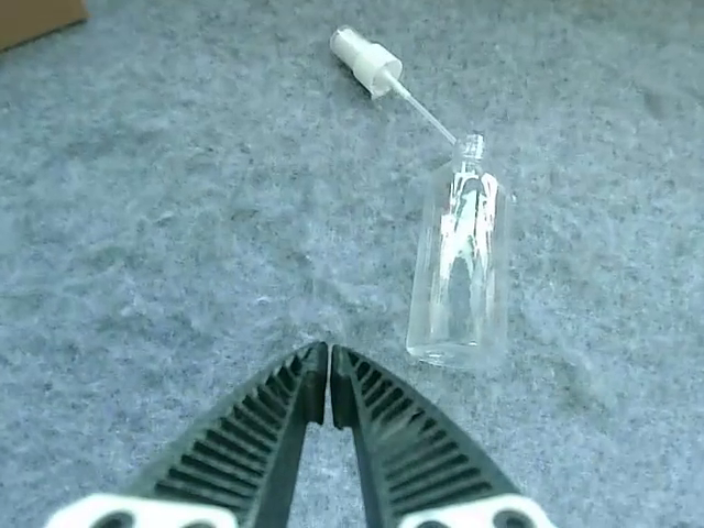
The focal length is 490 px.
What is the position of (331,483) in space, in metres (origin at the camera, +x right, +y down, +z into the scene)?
(-0.014, 0.091, 0.205)

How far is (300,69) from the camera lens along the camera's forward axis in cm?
28.9

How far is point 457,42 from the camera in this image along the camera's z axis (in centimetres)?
30.6

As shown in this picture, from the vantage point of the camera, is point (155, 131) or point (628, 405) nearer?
point (628, 405)

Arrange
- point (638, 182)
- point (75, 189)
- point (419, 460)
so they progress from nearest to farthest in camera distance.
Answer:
point (419, 460) < point (75, 189) < point (638, 182)

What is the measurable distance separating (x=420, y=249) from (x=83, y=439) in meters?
0.171

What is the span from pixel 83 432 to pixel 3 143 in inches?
6.25

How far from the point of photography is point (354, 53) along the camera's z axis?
0.277 meters

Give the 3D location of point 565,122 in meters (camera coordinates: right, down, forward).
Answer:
(0.116, -0.082, 0.287)

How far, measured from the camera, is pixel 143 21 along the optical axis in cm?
29.5

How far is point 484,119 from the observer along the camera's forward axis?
28.4 cm

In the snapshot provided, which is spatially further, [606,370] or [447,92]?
[447,92]

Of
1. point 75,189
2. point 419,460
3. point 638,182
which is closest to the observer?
point 419,460

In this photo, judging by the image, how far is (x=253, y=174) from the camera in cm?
26.0

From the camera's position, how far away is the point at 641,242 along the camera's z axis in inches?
10.21

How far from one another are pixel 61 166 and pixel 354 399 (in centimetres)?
22.7

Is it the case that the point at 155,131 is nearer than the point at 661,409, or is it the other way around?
the point at 661,409

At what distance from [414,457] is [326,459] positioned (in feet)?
0.434

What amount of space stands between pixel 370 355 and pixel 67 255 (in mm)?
151

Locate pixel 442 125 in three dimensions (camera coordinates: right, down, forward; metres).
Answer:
(0.044, -0.078, 0.280)

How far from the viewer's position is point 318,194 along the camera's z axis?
25.8cm

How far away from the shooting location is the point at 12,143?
25.7 cm
